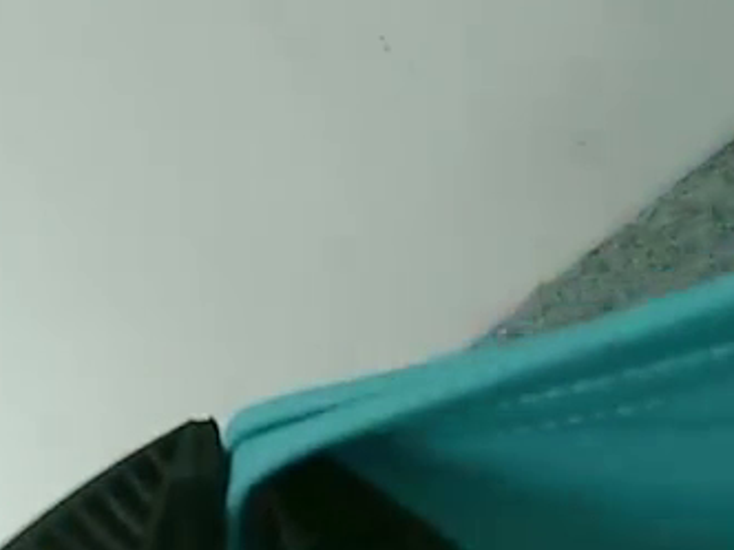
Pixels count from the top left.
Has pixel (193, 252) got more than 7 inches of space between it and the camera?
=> Yes
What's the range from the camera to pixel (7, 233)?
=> ~36.0 centimetres
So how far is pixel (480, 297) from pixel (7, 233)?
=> ~19.3 centimetres
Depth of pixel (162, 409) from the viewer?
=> ~41.9 centimetres
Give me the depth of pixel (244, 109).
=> ~35.9 centimetres
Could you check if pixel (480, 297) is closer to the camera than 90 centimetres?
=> Yes
